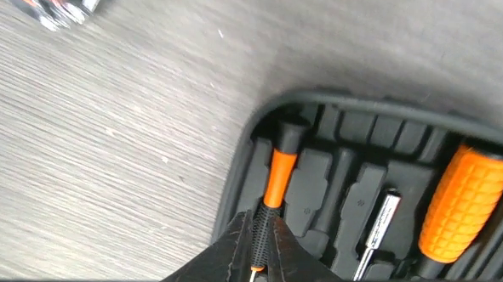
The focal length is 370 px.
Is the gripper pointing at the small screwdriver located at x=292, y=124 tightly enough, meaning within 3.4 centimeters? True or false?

True.

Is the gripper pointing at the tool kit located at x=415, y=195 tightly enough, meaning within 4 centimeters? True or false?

False.

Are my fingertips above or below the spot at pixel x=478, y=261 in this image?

In the image, the fingertips are above the spot at pixel x=478, y=261.

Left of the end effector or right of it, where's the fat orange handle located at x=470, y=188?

My answer: right.

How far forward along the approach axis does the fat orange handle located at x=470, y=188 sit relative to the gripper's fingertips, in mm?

Around 23 millimeters forward.

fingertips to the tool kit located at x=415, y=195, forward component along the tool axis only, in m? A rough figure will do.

The tool kit located at x=415, y=195: 0.03 meters.

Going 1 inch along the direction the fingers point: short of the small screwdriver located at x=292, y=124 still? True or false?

True.

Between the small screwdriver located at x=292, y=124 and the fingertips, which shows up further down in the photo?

The fingertips are further down in the photo.

